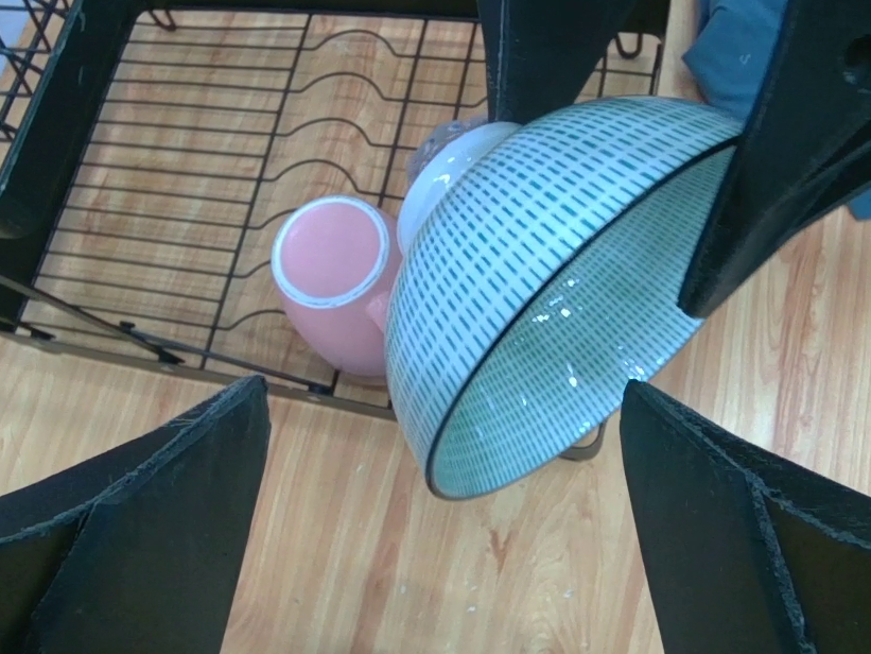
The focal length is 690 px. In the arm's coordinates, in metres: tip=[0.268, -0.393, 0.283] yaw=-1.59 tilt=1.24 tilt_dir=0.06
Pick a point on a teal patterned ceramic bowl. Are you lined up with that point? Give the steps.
Teal patterned ceramic bowl: at (568, 253)
Going straight down, the gripper lands at: (444, 402)
Gap right in the image: about 0.029 m
Gap up in the image: about 0.016 m
Image right, in the arm's axes = (cos(yaw), sin(yaw)) = (cos(-1.59), sin(-1.59)) = (-0.019, -1.000)
Image up, in the arm's axes = (-sin(yaw), cos(yaw)) = (1.000, -0.019)
Move = gap right * image right + gap up * image up = 0.029 * (-0.019, -1.000) + 0.016 * (1.000, -0.019) = (0.015, -0.029) m
New position = tip + move = (0.268, -0.393) + (0.015, -0.029) = (0.283, -0.422) m
Distance to move = sqrt(0.015^2 + (-0.029)^2) = 0.033 m
Lined up (within 0.02 m)? 0.033 >= 0.02, so no
